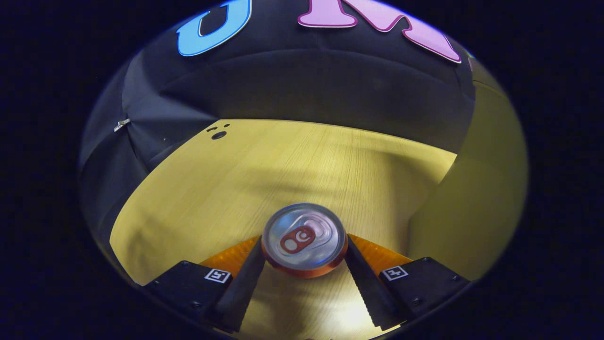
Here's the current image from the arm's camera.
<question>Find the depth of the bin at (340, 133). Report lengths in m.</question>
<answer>not in this picture</answer>
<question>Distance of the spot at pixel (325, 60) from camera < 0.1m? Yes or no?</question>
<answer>no</answer>
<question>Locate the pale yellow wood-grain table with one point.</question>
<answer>(282, 160)</answer>
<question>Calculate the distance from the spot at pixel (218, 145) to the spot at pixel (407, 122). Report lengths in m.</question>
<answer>0.544</answer>
